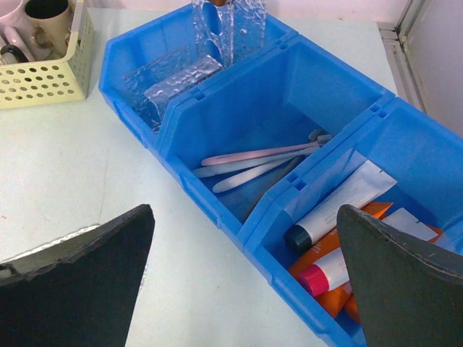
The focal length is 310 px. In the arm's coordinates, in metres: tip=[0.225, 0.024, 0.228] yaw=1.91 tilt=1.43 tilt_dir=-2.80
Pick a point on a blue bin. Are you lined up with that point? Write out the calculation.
Blue bin: at (458, 189)
Going straight down, the gripper lands at: (246, 297)
Error right in the picture ≈ 0.240 m
Error up in the picture ≈ 0.105 m
Picture right, in the arm's axes = (cos(yaw), sin(yaw)) = (cos(1.91), sin(1.91)) = (-0.333, 0.943)
Picture up, in the arm's axes = (-sin(yaw), cos(yaw)) = (-0.943, -0.333)
Move = error right × picture right + error up × picture up = 0.240 × (-0.333, 0.943) + 0.105 × (-0.943, -0.333) = (-0.179, 0.191) m
Goal = tip + move = (0.225, 0.024) + (-0.179, 0.191) = (0.046, 0.215) m
Distance to move = √((-0.179)² + 0.191²) = 0.262 m
Lined up (within 0.02 m)? 0.262 ≥ 0.02, so no
